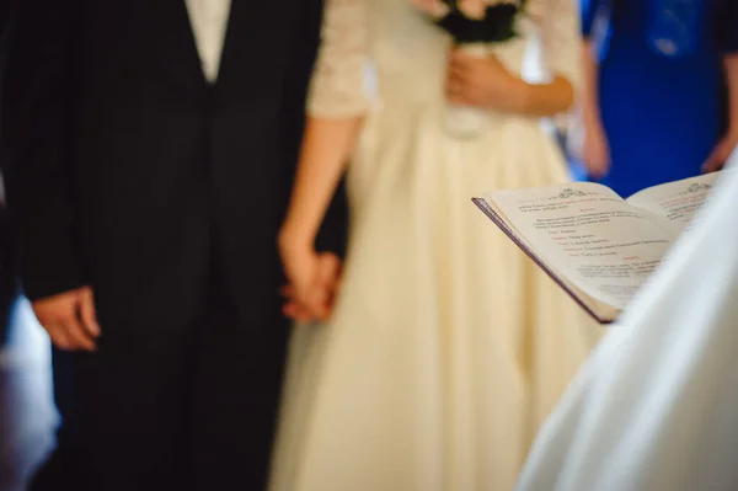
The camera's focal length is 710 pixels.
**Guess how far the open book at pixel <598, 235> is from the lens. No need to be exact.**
It's 72 cm away.

